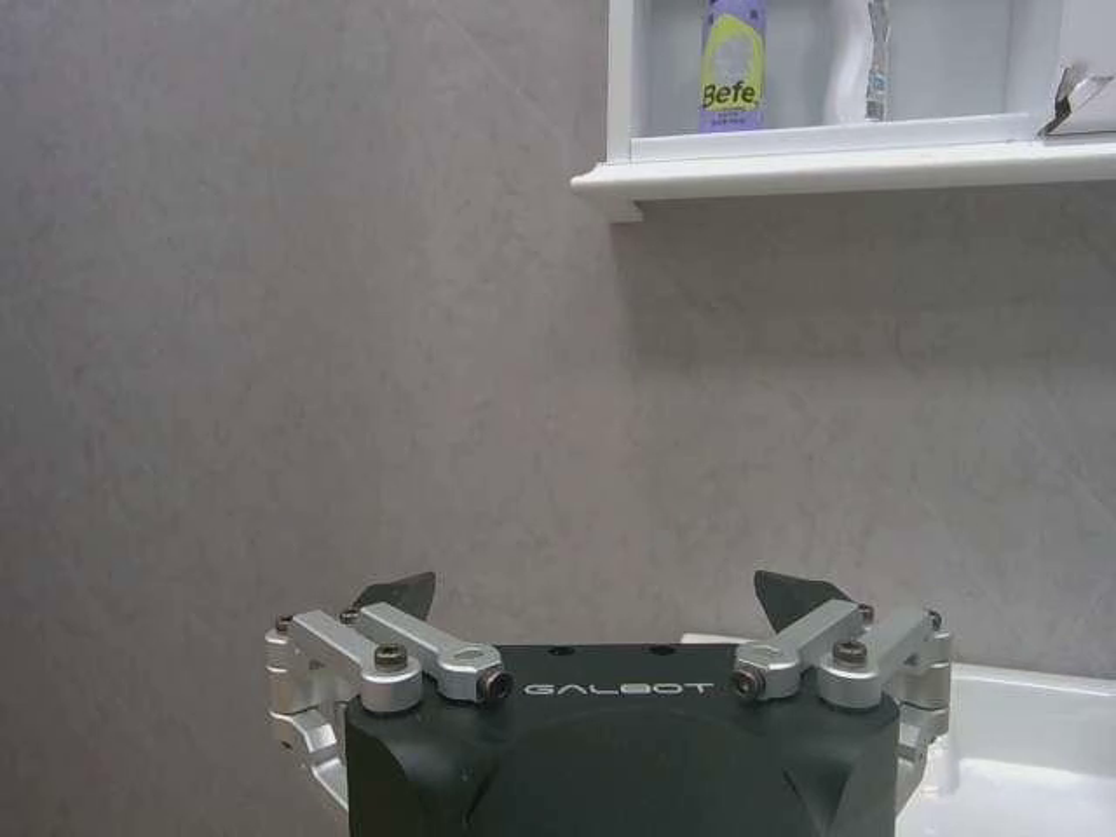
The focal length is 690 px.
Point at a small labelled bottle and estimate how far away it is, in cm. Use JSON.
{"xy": [734, 56], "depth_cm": 48.2}
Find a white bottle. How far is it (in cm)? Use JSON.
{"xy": [865, 35], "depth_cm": 49.4}
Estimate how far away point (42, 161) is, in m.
0.758
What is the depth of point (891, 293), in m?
0.543
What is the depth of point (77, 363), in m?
0.774
